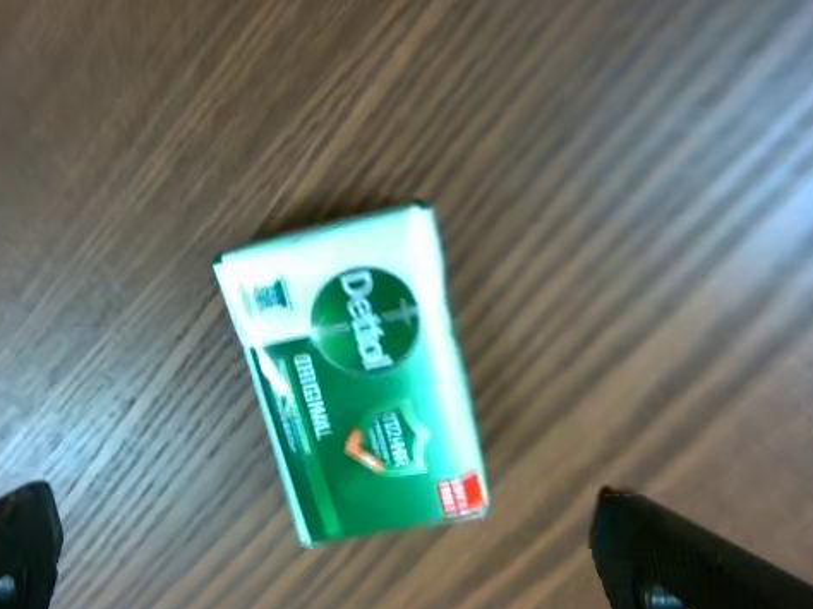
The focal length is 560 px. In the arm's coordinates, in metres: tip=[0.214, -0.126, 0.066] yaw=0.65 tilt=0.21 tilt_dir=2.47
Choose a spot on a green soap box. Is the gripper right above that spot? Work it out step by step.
Green soap box: at (354, 395)
Going straight down, the gripper lands at: (351, 396)
Offset right in the picture ≈ 0.001 m
Offset up in the picture ≈ 0.001 m
Picture right, in the arm's axes = (cos(yaw), sin(yaw)) = (cos(0.65), sin(0.65)) = (0.796, 0.605)
Picture up, in the arm's axes = (-sin(yaw), cos(yaw)) = (-0.605, 0.796)
Move = offset right · picture right + offset up · picture up = 0.001 · (0.796, 0.605) + 0.001 · (-0.605, 0.796) = (0.000, 0.001) m
Goal = tip + move = (0.214, -0.126) + (0.000, 0.001) = (0.214, -0.125) m
Distance to move = √(0.000² + 0.001²) = 0.001 m
Lined up (within 0.02 m)? 0.001 < 0.02, so yes
